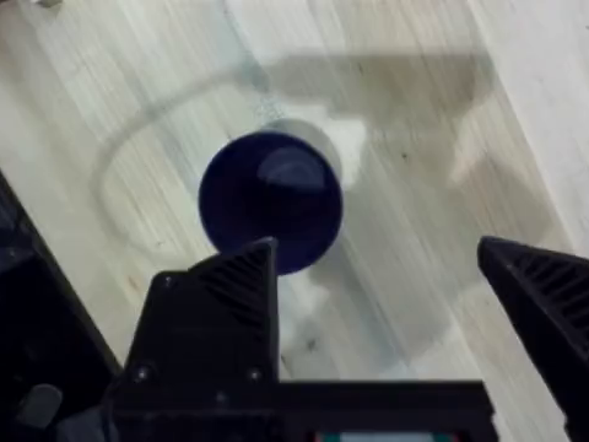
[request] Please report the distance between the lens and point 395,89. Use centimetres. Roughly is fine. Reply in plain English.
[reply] In camera coordinates, point 395,89 has a depth of 31 cm.
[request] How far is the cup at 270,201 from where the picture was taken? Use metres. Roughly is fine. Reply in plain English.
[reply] From the lens, the cup at 270,201 is about 0.33 m away.
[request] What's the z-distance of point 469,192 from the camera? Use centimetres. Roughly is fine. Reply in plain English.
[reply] Point 469,192 appears at a camera distance of 32 cm.
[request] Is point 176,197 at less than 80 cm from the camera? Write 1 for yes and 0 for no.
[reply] 1
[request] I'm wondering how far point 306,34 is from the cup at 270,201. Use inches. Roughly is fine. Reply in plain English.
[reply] From the cup at 270,201 to point 306,34 it is 5 in.
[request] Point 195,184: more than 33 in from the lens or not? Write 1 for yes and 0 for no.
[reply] 0
